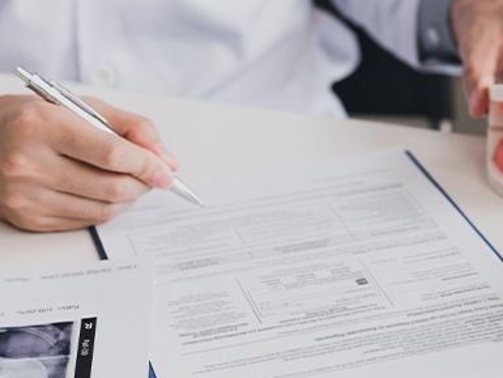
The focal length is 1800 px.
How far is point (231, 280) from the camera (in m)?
0.984
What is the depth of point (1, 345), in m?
0.926
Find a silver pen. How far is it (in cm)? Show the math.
Location: (86, 115)
Edge pixels: (17, 67), (201, 202)
Size in pixels = sqrt((201 - 17)^2 + (202 - 67)^2) = 228 px
True size ≈ 13.2 cm
Depth = focal length * true size / size in pixels = 1800 * 13.2 / 228 = 104.2 cm
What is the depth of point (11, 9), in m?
1.300
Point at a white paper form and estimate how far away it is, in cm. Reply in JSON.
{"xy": [328, 304], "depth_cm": 96.3}
